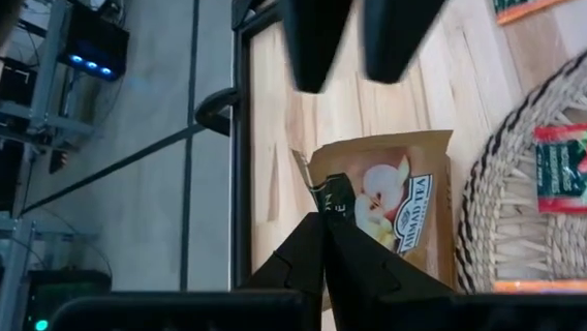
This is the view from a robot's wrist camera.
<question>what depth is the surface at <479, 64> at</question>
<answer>The surface at <479, 64> appears at a camera distance of 306 mm.</answer>
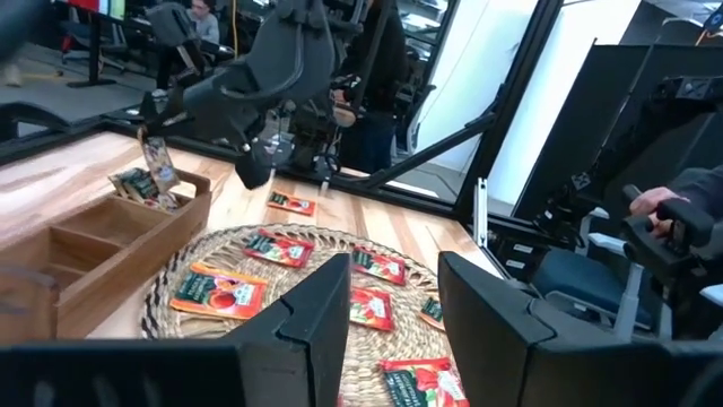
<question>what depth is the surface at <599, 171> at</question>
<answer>The surface at <599, 171> appears at a camera distance of 790 mm.</answer>
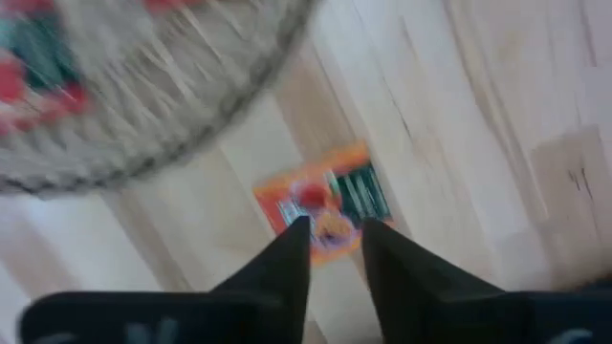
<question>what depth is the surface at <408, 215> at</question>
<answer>The surface at <408, 215> appears at a camera distance of 208 mm.</answer>
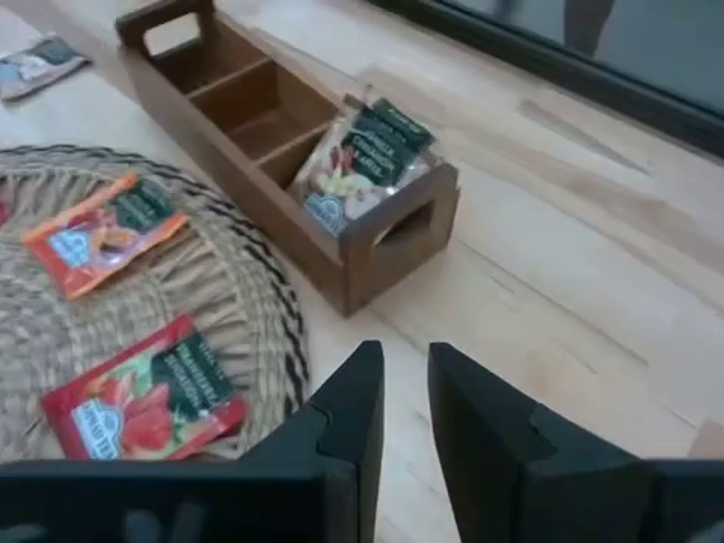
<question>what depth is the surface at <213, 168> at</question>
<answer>The surface at <213, 168> appears at a camera distance of 297 mm.</answer>
